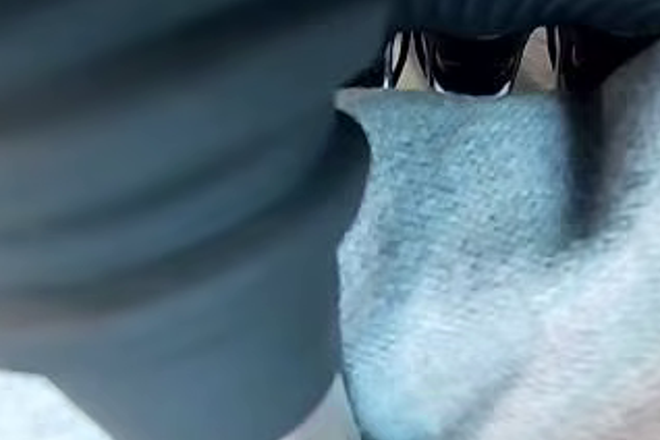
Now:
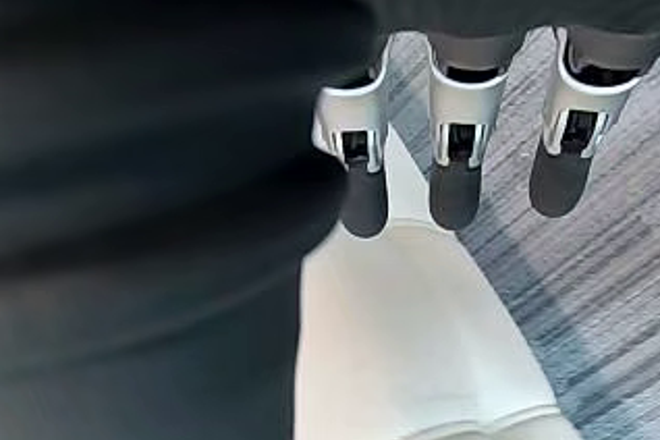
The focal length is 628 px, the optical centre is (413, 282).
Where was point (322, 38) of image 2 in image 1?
on the gripper
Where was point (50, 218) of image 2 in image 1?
on the gripper
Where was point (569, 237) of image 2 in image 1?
out of view
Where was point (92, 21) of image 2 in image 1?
on the gripper
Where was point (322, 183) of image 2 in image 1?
on the gripper
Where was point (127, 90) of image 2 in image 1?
on the gripper
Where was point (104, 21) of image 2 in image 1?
on the gripper
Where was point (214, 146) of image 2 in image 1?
on the gripper
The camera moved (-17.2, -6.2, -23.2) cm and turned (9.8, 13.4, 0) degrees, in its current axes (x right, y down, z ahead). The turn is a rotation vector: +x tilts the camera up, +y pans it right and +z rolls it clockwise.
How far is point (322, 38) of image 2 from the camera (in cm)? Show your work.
In image 1: it moves with the camera, so can't triangulate
Depth ≈ 5.8 cm
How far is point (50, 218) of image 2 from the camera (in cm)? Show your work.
In image 1: it moves with the camera, so can't triangulate
Depth ≈ 4.9 cm
